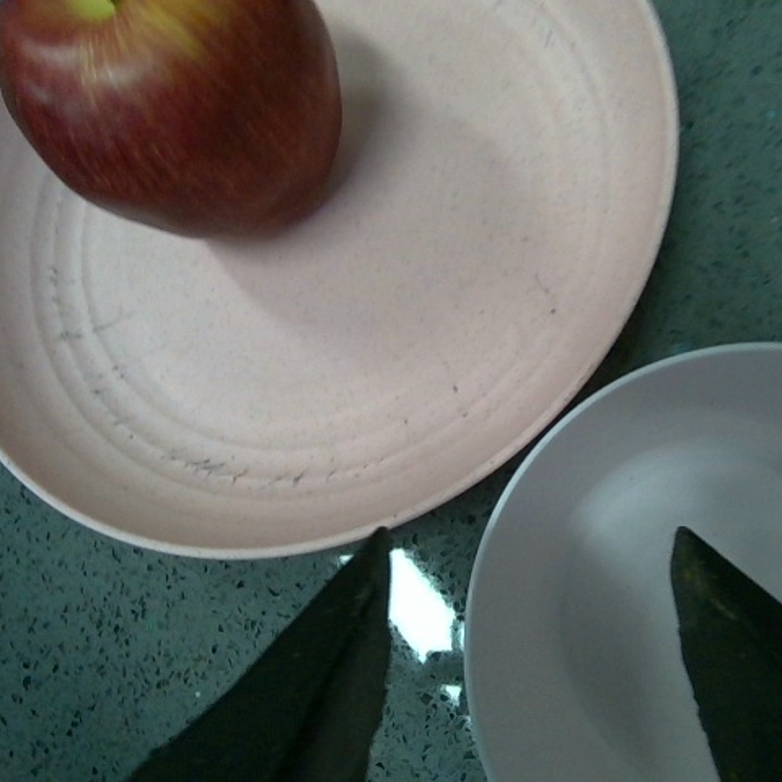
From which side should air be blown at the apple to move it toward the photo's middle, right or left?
Left

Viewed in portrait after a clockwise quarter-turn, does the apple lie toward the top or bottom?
Top

